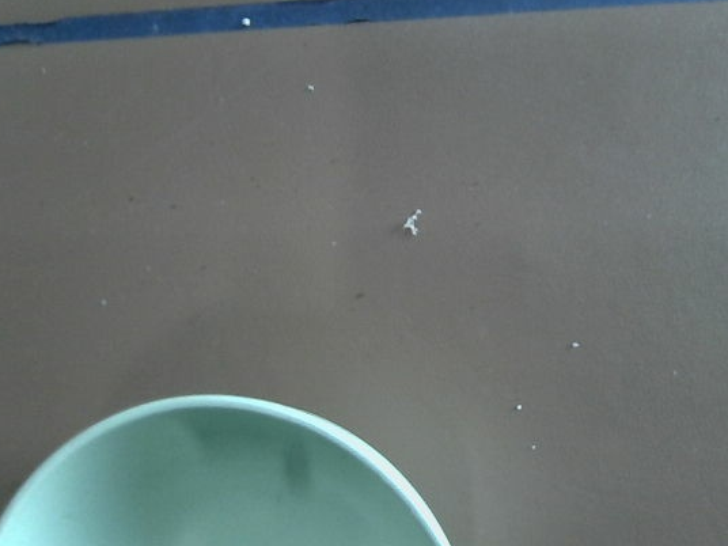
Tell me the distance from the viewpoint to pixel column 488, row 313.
20 centimeters
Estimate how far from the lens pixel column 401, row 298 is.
21 centimeters
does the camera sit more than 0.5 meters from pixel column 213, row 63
no
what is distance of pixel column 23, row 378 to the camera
23 centimeters
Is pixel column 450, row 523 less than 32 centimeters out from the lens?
yes
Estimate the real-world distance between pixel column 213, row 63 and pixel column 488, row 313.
13 centimeters
